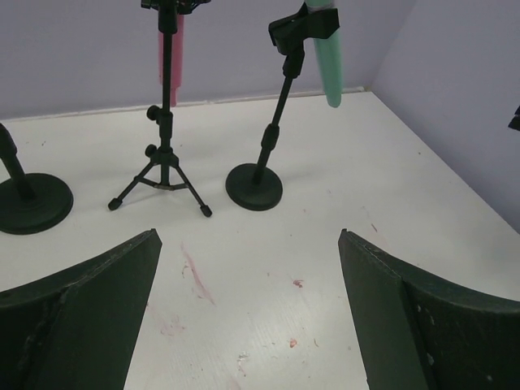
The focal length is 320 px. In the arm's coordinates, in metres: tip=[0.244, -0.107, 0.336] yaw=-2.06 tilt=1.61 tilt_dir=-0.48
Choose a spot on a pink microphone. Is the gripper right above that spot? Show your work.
Pink microphone: at (179, 46)
Spot straight below the gripper: (194, 387)
Offset right in the picture ≈ -0.087 m
Offset up in the picture ≈ 0.356 m
Picture right, in the arm's axes = (cos(yaw), sin(yaw)) = (cos(-2.06), sin(-2.06)) = (-0.470, -0.883)
Picture up, in the arm's axes = (-sin(yaw), cos(yaw)) = (0.883, -0.470)
Move = offset right * picture right + offset up * picture up = -0.087 * (-0.470, -0.883) + 0.356 * (0.883, -0.470) = (0.355, -0.090) m
New position = tip + move = (0.244, -0.107) + (0.355, -0.090) = (0.599, -0.197) m
Distance to move = sqrt(0.355^2 + (-0.090)^2) = 0.366 m
Lined up (within 0.02 m)? 0.366 >= 0.02, so no
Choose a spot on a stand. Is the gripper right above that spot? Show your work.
Stand: at (253, 186)
Spot straight below the gripper: (194, 387)
Offset right in the picture ≈ 0.064 m
Offset up in the picture ≈ 0.330 m
Picture right, in the arm's axes = (cos(yaw), sin(yaw)) = (cos(-2.06), sin(-2.06)) = (-0.470, -0.883)
Picture up, in the arm's axes = (-sin(yaw), cos(yaw)) = (0.883, -0.470)
Move = offset right * picture right + offset up * picture up = 0.064 * (-0.470, -0.883) + 0.330 * (0.883, -0.470) = (0.261, -0.212) m
New position = tip + move = (0.244, -0.107) + (0.261, -0.212) = (0.505, -0.319) m
Distance to move = sqrt(0.261^2 + (-0.212)^2) = 0.336 m
Lined up (within 0.02 m)? 0.336 >= 0.02, so no
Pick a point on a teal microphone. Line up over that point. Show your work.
Teal microphone: at (327, 48)
Spot straight below the gripper: (194, 387)
Offset right in the picture ≈ 0.102 m
Offset up in the picture ≈ 0.331 m
Picture right, in the arm's axes = (cos(yaw), sin(yaw)) = (cos(-2.06), sin(-2.06)) = (-0.470, -0.883)
Picture up, in the arm's axes = (-sin(yaw), cos(yaw)) = (0.883, -0.470)
Move = offset right * picture right + offset up * picture up = 0.102 * (-0.470, -0.883) + 0.331 * (0.883, -0.470) = (0.244, -0.246) m
New position = tip + move = (0.244, -0.107) + (0.244, -0.246) = (0.488, -0.353) m
Distance to move = sqrt(0.244^2 + (-0.246)^2) = 0.346 m
Lined up before moving (within 0.02 m)? 0.346 >= 0.02, so no
